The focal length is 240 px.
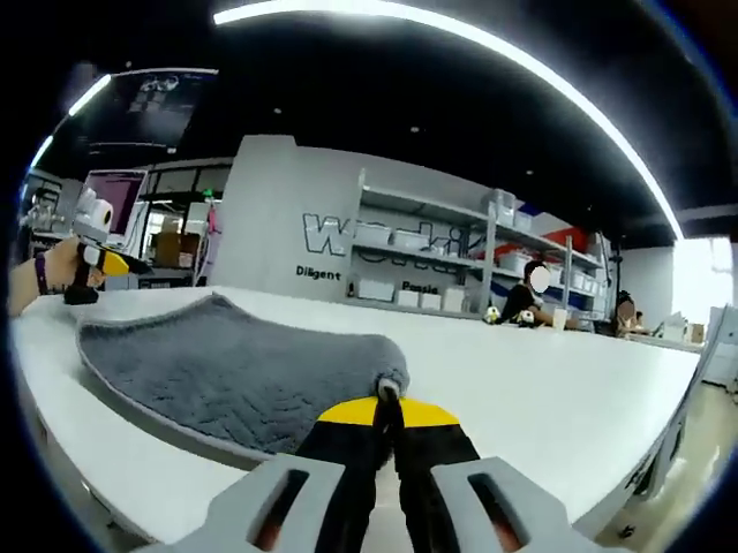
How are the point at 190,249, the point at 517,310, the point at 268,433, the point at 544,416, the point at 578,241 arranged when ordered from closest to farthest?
the point at 268,433
the point at 544,416
the point at 517,310
the point at 190,249
the point at 578,241

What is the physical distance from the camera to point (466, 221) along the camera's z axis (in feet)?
9.13

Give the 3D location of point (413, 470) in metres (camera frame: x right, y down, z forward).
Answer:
(0.009, 0.059, 0.062)

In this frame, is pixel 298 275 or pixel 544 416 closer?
pixel 544 416

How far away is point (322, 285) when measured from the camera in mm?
2775

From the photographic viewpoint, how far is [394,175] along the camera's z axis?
2.94m

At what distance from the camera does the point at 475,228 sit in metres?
3.00

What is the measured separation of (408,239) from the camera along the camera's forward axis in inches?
103.09

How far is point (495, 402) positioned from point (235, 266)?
9.259 feet

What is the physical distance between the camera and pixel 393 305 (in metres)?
2.47

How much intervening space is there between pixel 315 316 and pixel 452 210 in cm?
221.7

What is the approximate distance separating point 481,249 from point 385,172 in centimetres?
163.4

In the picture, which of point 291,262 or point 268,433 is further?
point 291,262

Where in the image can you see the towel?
(231, 369)

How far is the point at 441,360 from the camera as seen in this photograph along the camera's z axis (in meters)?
0.41

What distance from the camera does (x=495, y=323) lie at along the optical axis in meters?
1.20

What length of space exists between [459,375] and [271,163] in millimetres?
3012

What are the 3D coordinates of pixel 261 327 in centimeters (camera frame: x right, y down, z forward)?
(-17.6, 5.8, 31.5)
